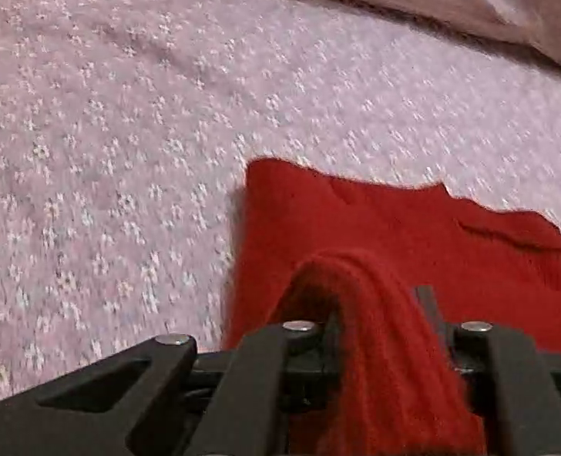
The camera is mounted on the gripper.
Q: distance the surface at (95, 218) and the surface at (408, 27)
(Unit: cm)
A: Around 48.5cm, point to point.
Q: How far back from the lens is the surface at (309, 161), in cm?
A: Somewhere near 43.5cm.
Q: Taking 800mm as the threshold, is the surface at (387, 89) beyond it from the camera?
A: no
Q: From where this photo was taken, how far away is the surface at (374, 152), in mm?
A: Roughly 467mm from the viewpoint.
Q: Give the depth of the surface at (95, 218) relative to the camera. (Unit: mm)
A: Roughly 335mm.
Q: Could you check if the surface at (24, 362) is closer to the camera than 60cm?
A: yes
